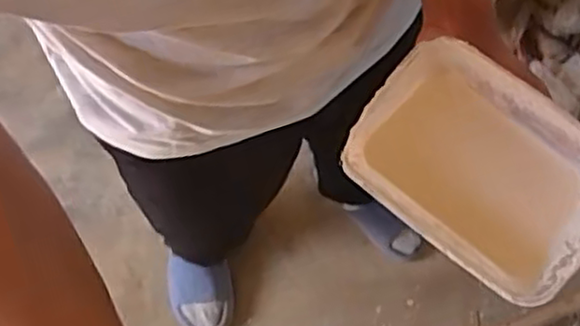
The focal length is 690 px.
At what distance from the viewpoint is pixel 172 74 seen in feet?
1.571

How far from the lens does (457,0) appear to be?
0.470 metres

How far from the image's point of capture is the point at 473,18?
1.540 feet

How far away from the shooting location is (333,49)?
486 mm

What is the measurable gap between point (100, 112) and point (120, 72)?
0.096 meters

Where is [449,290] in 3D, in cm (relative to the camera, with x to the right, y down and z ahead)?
(32.6, 26.1, 140.2)

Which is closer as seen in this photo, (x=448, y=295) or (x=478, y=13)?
(x=478, y=13)

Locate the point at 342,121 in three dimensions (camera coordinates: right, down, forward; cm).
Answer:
(10.0, -7.8, 130.6)

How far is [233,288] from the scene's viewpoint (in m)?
1.391

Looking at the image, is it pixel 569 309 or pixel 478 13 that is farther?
pixel 569 309

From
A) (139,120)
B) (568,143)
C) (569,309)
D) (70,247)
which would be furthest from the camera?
(569,309)

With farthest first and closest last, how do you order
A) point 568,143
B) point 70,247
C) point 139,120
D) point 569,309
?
point 569,309
point 139,120
point 70,247
point 568,143

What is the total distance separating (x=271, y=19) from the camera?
450mm

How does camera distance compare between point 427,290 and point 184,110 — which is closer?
point 184,110

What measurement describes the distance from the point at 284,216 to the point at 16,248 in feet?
3.313

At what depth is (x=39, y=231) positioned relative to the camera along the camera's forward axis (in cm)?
46.8

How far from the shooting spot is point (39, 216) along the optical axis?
468mm

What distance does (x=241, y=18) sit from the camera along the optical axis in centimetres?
44.1

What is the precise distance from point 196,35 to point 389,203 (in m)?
0.165

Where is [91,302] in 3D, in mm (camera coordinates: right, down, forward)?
(-136, 96, 503)

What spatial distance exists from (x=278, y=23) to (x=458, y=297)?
1067 mm

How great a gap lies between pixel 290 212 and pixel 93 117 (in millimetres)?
892

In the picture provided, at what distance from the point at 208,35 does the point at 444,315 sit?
106.4 cm
